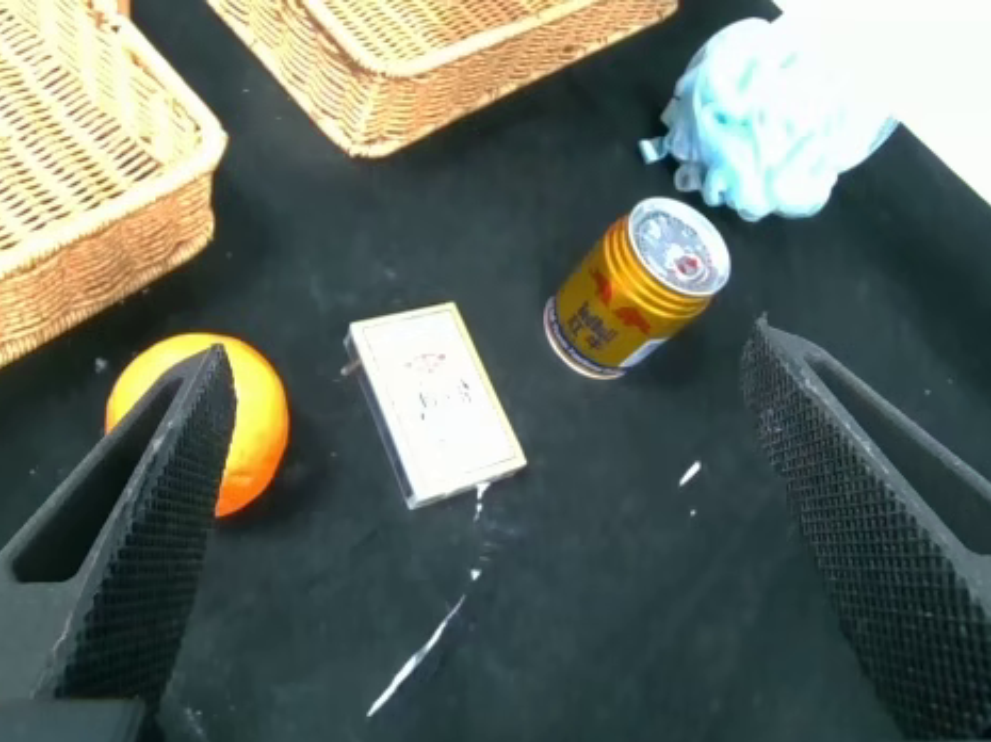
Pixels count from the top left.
If I push the blue pouf near (776, 118) from its right side, will it move away from the centre or toward the centre of the photo?
toward the centre
If you push the blue pouf near (776, 118) toward the centre of the photo, on which side of it are you, left or right?
right
With a gradient filter shading the lower part of the frame, which of the blue pouf near (776, 118) or the gold can near (636, 288) receives heavier shading?
the gold can
